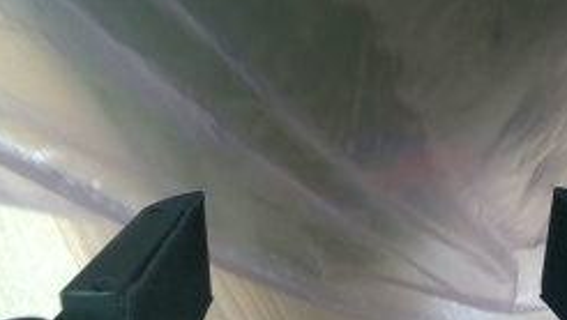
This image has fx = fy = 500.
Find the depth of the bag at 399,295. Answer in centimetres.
Approx. 20.2 cm
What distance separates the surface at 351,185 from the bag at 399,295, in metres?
Approx. 0.050 m
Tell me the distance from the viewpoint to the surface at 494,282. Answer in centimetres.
Approx. 20.3 cm
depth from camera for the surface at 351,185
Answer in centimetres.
Approx. 21.1 cm
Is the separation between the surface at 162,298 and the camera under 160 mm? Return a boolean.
True
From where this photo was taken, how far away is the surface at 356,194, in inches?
Approx. 8.3 in
